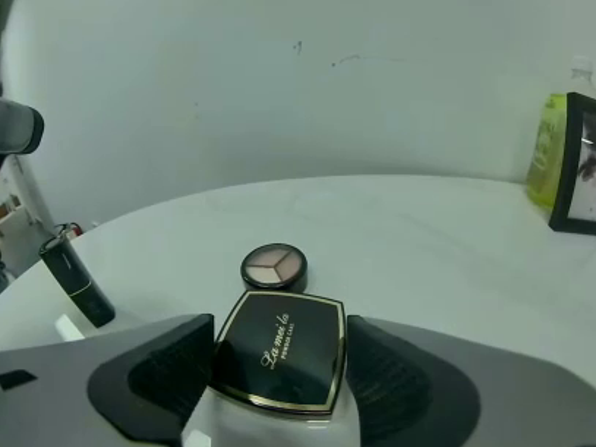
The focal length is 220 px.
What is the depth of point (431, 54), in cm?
25.1
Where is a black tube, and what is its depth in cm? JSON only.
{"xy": [76, 279], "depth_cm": 12.0}
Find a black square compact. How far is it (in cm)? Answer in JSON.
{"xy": [280, 348], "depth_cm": 9.9}
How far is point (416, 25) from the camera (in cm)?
24.0
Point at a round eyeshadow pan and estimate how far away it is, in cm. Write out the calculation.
Position in the image: (274, 266)
Edge pixels: (240, 266), (306, 266)
Size in pixels = 306 - 240 = 66 px
True size: about 5.0 cm
Depth = focal length * true size / size in pixels = 220 * 5.0 / 66 = 16.7 cm
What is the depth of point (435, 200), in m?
0.25
